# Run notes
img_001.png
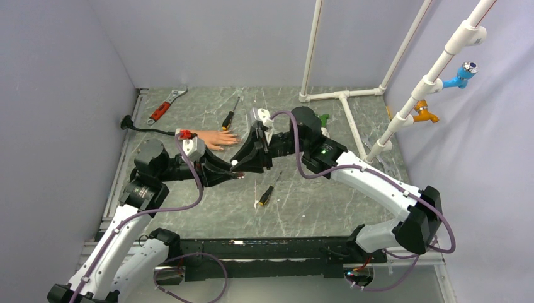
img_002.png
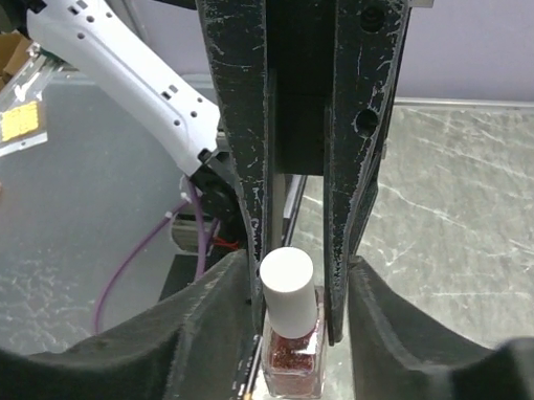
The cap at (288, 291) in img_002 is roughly 0.015 meters across.
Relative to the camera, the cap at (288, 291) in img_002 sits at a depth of 0.129 meters.
